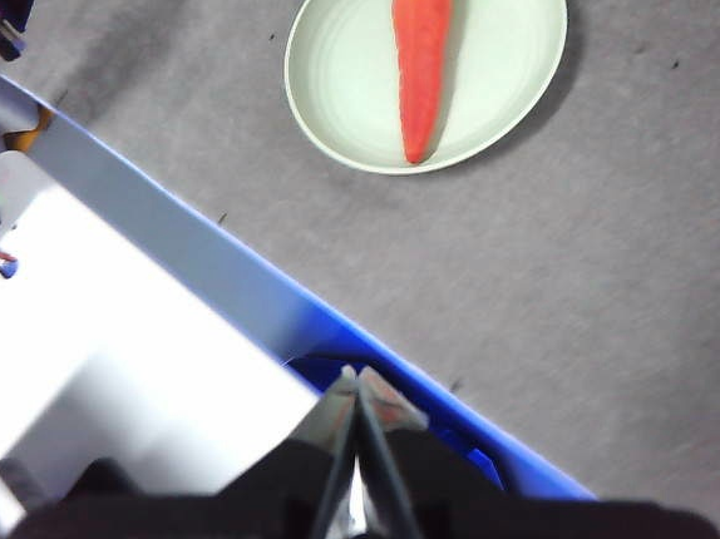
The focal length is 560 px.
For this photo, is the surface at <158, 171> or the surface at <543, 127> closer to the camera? The surface at <543, 127>
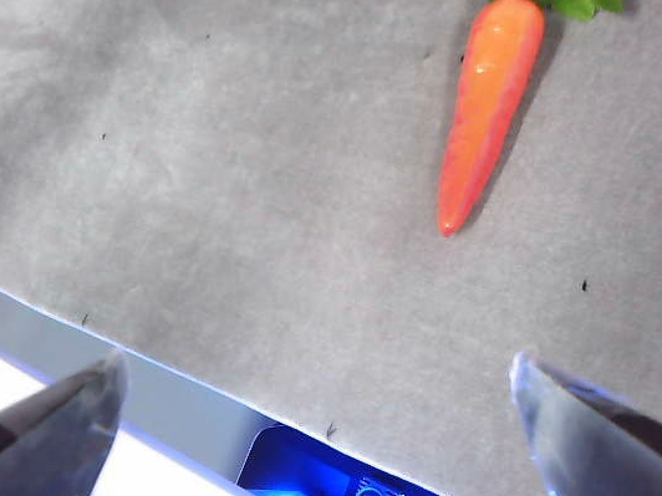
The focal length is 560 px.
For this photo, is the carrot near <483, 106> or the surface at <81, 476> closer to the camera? The surface at <81, 476>
